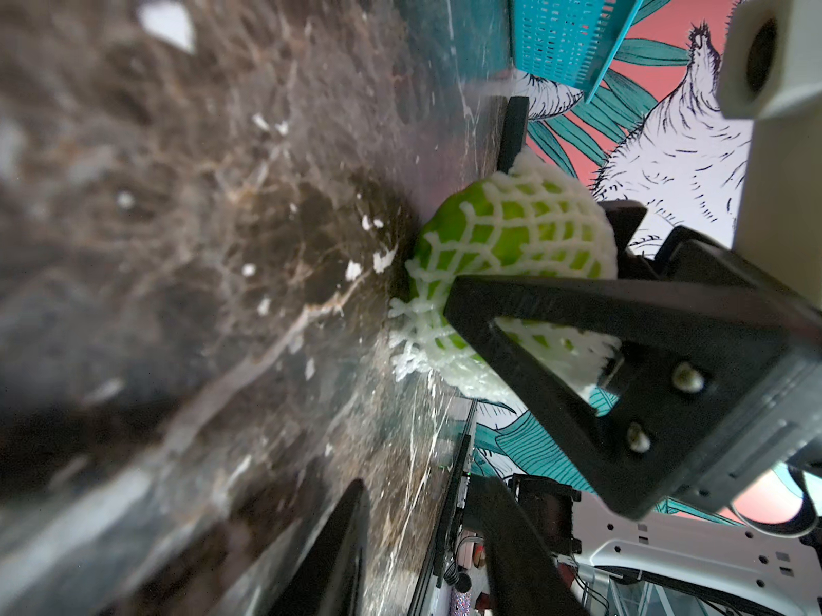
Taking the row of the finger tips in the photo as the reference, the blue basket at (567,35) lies above it.
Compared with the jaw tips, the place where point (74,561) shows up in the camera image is lower.
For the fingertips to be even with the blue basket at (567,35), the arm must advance 14.1in.
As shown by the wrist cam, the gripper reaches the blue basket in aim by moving up.
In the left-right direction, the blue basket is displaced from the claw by 5.7in right.
